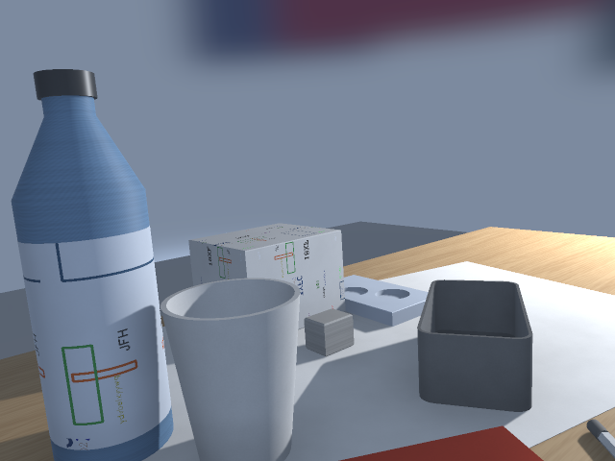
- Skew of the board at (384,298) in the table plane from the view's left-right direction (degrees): 52
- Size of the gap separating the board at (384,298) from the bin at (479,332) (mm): 37
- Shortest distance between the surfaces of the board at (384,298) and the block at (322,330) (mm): 54
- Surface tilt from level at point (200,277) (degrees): 90
